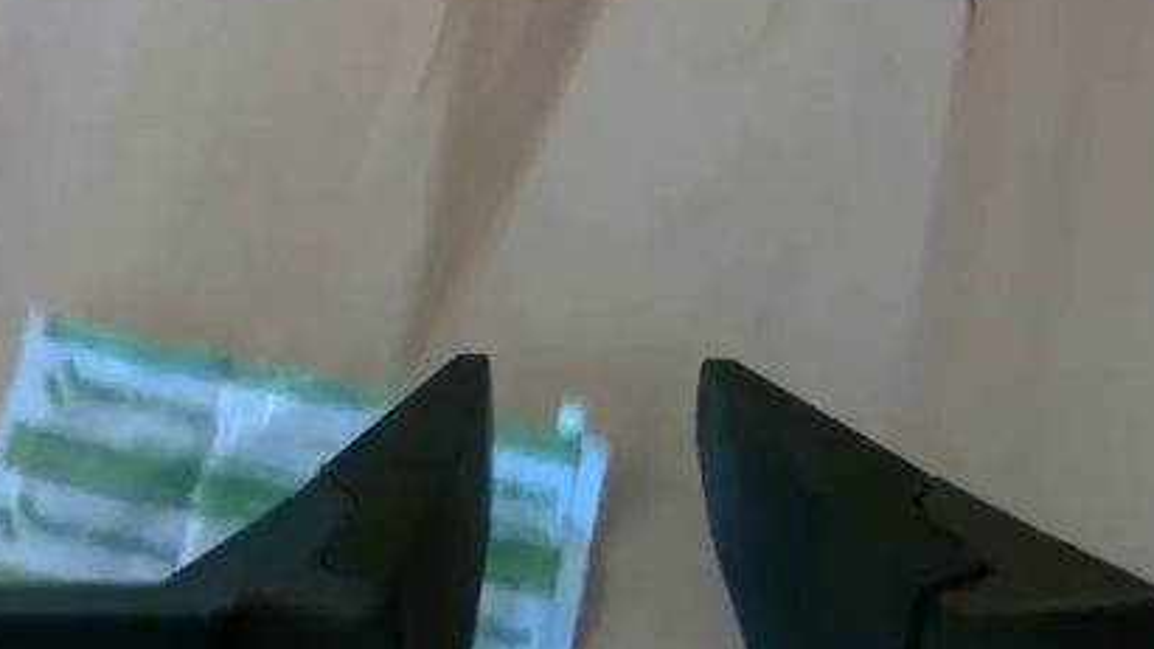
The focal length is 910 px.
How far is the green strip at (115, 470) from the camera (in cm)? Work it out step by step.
True size ~ 2.9 cm
Edges: (7, 448), (191, 486)
Size in pixels = sqrt((191 - 7)**2 + (486 - 448)**2) = 188 px
Depth = focal length * true size / size in pixels = 910 * 2.9 / 188 = 14.0 cm
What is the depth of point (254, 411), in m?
0.136
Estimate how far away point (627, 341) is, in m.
0.140
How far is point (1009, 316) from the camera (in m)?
0.141
